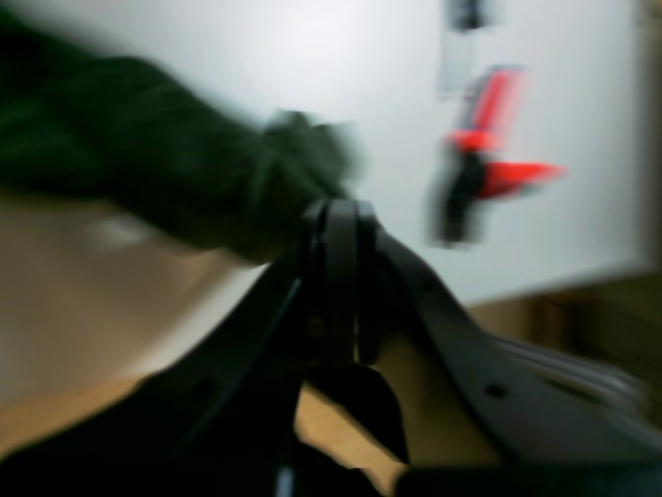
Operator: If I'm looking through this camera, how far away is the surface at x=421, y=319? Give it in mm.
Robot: 72 mm
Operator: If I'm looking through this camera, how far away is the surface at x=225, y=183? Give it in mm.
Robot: 182 mm
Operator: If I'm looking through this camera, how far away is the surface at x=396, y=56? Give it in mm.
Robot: 308 mm
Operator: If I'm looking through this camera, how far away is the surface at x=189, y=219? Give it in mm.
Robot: 189 mm
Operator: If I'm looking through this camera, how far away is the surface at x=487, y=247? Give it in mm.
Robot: 397 mm
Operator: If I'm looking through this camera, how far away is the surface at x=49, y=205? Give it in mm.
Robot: 184 mm
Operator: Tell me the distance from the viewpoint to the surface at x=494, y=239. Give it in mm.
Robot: 404 mm
